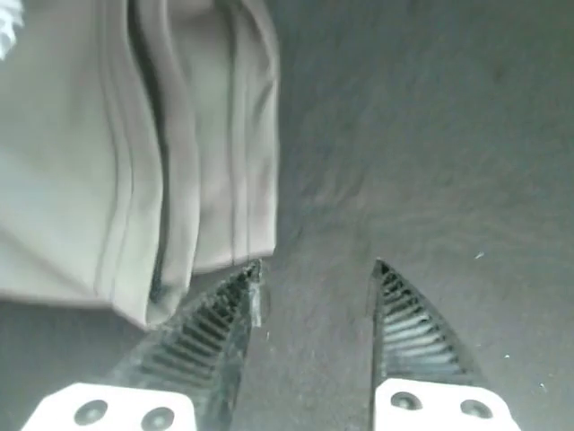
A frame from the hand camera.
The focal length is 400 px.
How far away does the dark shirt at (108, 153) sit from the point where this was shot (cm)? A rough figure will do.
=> 18 cm, roughly.
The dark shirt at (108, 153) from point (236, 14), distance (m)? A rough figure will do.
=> Estimated: 0.08 m.
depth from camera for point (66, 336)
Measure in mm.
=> Estimated at 195 mm.
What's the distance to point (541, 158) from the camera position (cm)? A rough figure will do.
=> Roughly 21 cm.
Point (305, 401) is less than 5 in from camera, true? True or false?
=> false
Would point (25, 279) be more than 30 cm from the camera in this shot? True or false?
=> false
